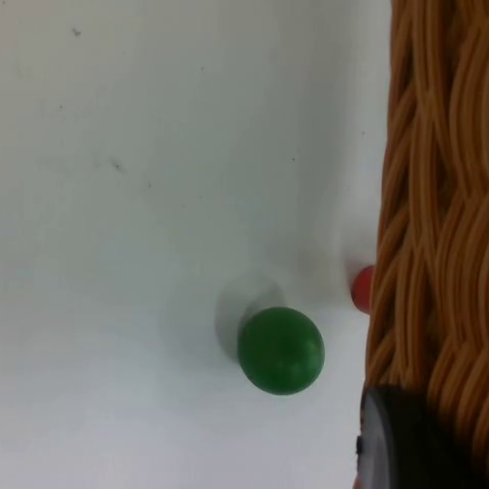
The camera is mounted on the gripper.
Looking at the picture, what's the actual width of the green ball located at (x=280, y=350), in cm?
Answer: Approximately 4.1 centimeters
